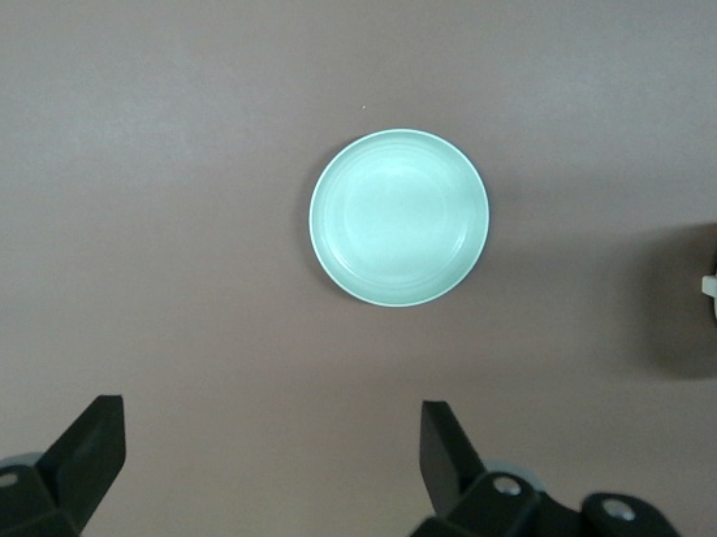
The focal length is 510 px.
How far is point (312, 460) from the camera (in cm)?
57.7
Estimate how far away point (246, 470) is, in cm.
58.2
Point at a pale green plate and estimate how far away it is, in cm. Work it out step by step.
Pixel: (400, 203)
Edges: (310, 217), (488, 217)
Size in pixels = 488 - 310 = 178 px
Real size ≈ 18.3 cm
Depth = focal length · real size / size in pixels = 510 · 18.3 / 178 = 52.4 cm
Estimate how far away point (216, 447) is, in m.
0.58
